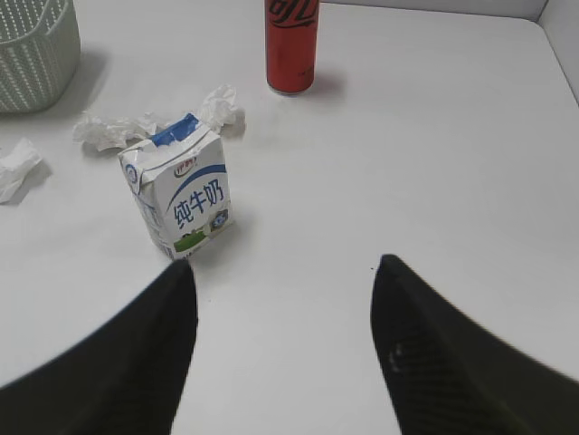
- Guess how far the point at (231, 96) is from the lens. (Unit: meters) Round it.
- 0.46m
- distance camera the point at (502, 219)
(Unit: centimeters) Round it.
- 41cm
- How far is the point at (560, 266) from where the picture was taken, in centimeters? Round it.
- 38cm
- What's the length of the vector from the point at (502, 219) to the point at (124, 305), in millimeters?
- 334mm
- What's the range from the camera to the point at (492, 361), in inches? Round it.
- 3in
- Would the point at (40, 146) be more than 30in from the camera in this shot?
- no
